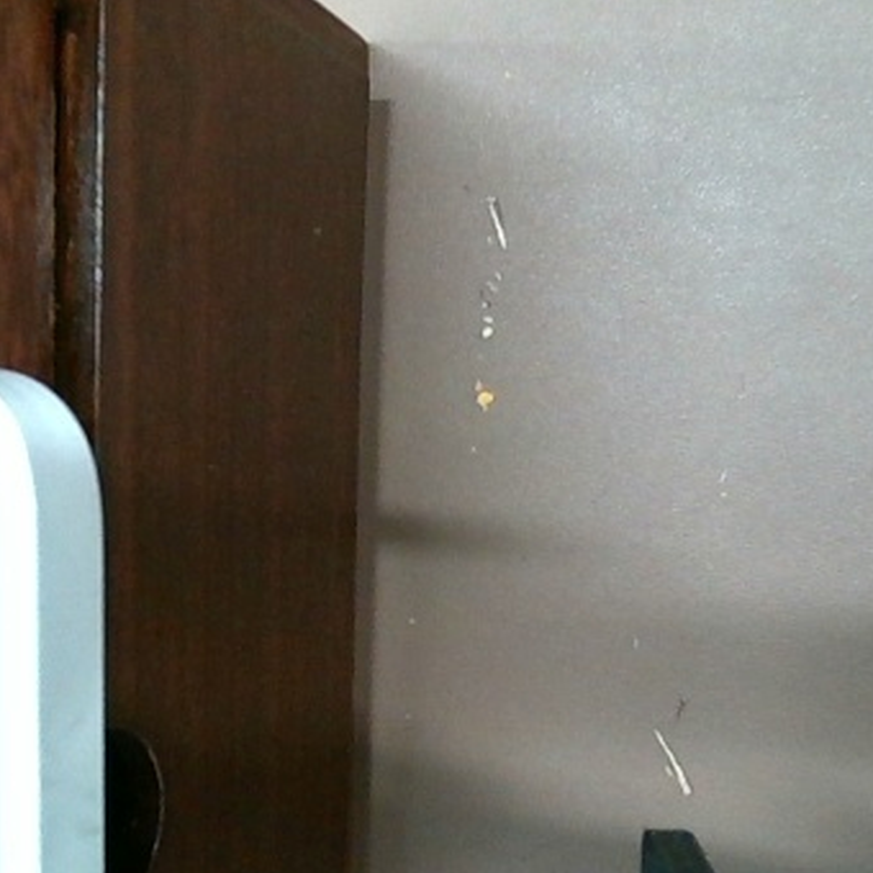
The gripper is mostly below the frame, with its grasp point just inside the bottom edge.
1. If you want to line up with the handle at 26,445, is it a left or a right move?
Confirmed: left.
